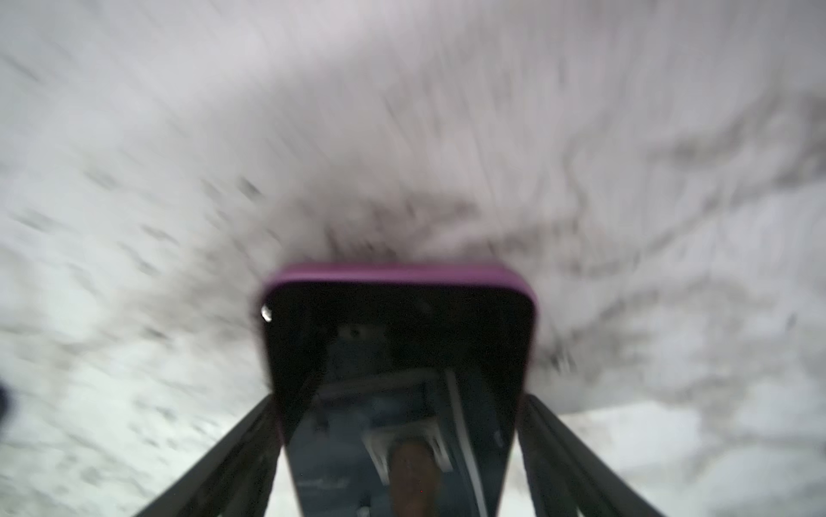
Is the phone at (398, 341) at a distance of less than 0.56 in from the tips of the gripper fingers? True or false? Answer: false
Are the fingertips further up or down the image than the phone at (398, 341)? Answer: down
